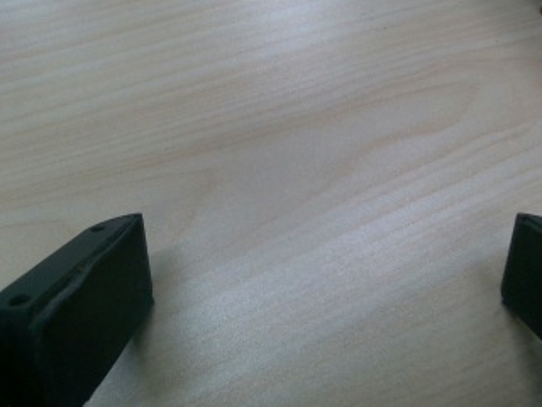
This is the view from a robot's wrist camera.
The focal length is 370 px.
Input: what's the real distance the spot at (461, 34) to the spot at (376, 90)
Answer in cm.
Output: 4.7 centimetres
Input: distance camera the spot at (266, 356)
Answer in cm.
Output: 8.9 centimetres
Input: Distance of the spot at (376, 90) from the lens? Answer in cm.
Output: 12.7 centimetres
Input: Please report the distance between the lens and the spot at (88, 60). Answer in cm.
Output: 13.9 centimetres
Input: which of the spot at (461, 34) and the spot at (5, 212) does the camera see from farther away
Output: the spot at (461, 34)
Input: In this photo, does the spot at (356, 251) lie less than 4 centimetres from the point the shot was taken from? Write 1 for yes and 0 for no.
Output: 0
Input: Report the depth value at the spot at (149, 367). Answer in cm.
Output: 8.9 centimetres
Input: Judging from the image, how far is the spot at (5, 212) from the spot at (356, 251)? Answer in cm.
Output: 10.2 centimetres
